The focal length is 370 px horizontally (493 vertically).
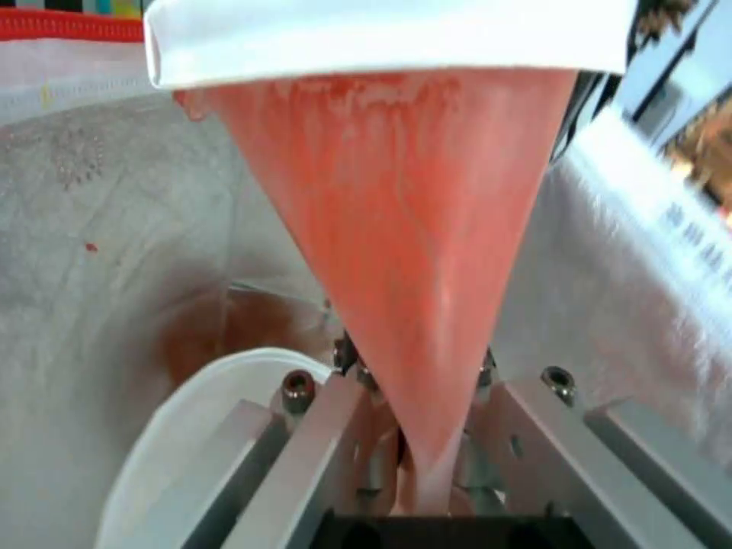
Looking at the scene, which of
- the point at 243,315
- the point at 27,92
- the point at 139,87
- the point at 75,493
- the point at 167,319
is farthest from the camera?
the point at 243,315

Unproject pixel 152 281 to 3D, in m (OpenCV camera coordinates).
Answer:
(-0.153, 0.004, 0.261)

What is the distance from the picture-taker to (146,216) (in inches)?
9.08

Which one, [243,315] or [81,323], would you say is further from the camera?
[243,315]

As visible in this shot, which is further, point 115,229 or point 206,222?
point 206,222

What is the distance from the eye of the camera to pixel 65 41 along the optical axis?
0.479 feet

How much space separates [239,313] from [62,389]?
15.0 cm

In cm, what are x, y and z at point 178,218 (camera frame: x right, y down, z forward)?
(-13.1, -2.9, 25.3)

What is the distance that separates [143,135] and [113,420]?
0.160 meters

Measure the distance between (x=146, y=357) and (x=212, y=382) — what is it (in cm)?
5.5

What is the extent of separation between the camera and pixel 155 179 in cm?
22.2

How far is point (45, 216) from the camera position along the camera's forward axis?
0.176 metres

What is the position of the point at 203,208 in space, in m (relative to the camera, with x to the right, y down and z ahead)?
(-0.118, -0.036, 0.264)

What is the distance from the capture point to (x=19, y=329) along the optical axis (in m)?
0.182

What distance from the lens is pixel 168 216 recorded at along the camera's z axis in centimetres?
24.5

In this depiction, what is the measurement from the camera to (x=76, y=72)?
0.157 m

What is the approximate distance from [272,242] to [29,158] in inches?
6.91

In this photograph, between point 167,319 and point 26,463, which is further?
point 167,319

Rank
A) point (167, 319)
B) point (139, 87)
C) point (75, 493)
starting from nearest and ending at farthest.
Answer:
point (139, 87) → point (75, 493) → point (167, 319)

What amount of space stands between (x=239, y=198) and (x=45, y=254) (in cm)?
12.2

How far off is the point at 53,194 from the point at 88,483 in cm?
15.9

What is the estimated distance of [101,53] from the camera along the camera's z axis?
0.519 feet

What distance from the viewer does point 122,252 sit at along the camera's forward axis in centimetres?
22.7
